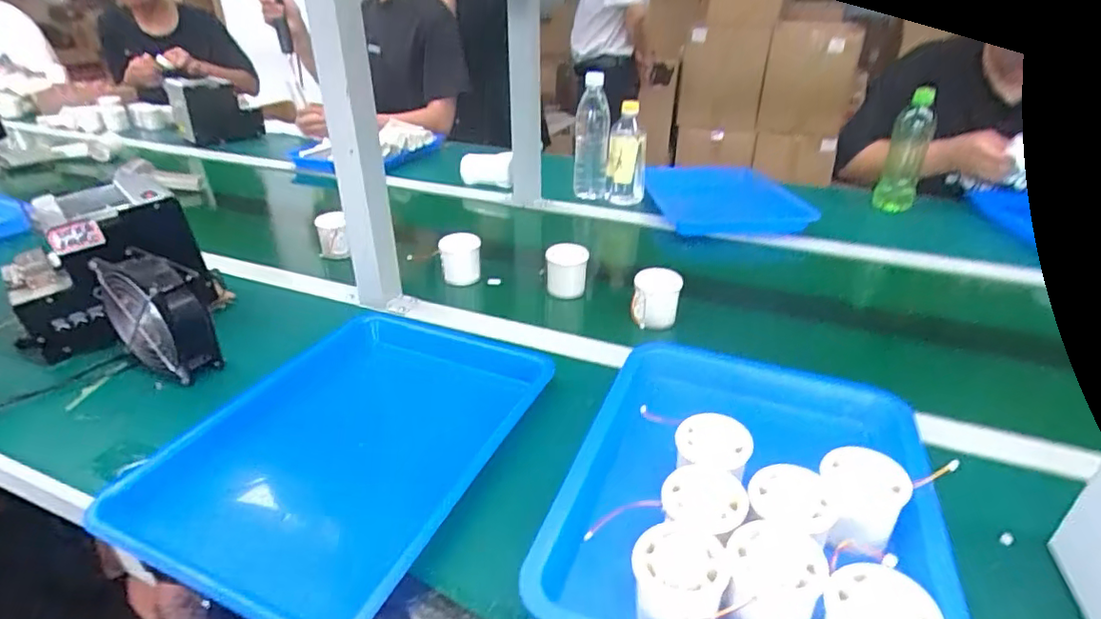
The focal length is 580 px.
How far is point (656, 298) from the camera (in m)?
0.698
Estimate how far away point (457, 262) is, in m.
0.807
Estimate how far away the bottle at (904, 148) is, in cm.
109.7
